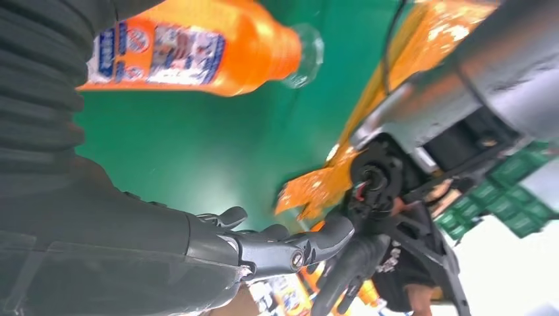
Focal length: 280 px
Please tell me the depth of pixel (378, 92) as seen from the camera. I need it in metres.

0.515 m.

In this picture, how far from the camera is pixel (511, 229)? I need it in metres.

2.979 m.

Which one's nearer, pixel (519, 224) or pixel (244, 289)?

Pixel (244, 289).

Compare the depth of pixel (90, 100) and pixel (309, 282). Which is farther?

Pixel (309, 282).

